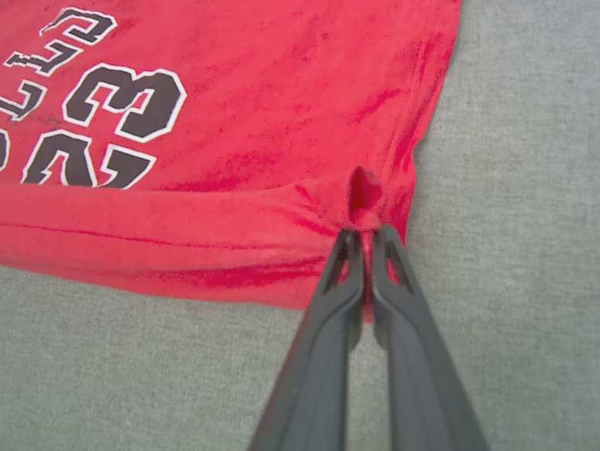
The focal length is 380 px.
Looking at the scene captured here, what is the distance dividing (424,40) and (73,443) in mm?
260

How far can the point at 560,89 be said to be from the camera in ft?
0.552

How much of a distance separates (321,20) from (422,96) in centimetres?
8.6

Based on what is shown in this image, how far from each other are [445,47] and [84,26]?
0.792 ft

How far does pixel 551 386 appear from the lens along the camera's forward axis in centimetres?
13.5

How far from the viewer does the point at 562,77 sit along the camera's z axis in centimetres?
17.1

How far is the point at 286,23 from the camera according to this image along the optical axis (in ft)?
0.755

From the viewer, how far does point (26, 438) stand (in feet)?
0.653

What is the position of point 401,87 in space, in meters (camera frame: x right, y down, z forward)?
(0.052, -0.071, 0.187)

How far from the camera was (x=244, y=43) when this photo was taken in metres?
0.232

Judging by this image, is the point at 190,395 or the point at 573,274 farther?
the point at 190,395

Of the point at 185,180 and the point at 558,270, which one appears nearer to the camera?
the point at 558,270

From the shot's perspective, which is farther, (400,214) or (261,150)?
(261,150)

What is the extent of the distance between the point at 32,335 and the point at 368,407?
0.565 feet

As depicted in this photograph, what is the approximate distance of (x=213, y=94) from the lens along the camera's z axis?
0.731 feet

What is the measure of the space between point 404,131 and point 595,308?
0.368 ft

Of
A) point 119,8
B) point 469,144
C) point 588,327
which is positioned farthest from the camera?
point 119,8

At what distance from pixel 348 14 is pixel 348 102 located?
6.7 cm

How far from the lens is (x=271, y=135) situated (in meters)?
0.202

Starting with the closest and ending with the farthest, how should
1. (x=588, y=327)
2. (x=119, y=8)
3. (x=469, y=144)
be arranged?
(x=588, y=327) → (x=469, y=144) → (x=119, y=8)

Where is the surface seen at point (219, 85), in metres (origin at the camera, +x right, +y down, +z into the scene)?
(-0.045, -0.080, 0.224)

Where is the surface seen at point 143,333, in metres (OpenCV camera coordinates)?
(-0.073, 0.050, 0.193)

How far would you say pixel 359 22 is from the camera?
0.710ft
